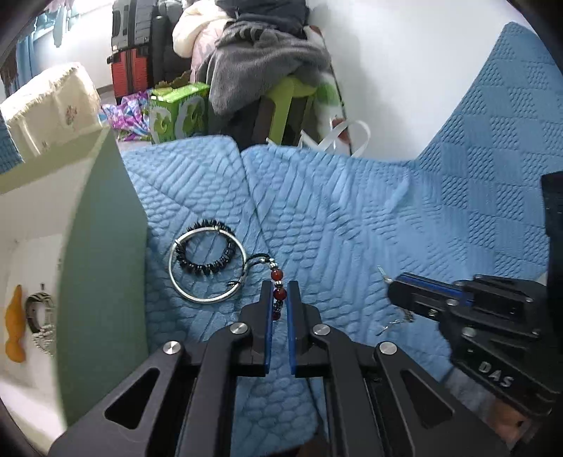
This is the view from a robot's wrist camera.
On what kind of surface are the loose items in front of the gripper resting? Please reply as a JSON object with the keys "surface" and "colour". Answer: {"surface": "quilted fabric cover", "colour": "blue"}
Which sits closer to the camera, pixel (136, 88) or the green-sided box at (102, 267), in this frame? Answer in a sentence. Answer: I'd say the green-sided box at (102, 267).
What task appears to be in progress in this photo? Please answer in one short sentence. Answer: The gripper appears to be picking up or handling jewellery, possibly to sort it into a nearby box.
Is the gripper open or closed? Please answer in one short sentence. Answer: The gripper's jaws appear to be closed or very nearly closed.
